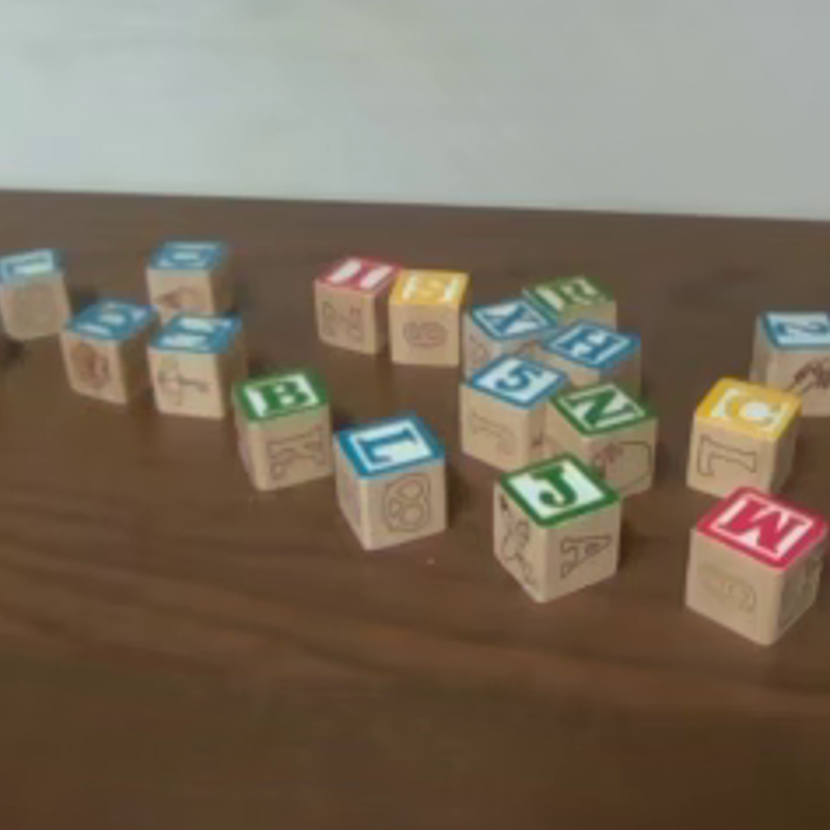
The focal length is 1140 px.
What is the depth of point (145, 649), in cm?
34.8
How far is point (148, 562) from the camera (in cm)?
38.4
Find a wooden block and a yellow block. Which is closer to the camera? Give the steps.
Wooden block: at (754, 544), depth ≈ 33.2 cm
Yellow block: at (747, 407), depth ≈ 39.3 cm
Compare the depths: 33.2 < 39.3
Closer: wooden block
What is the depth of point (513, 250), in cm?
58.4
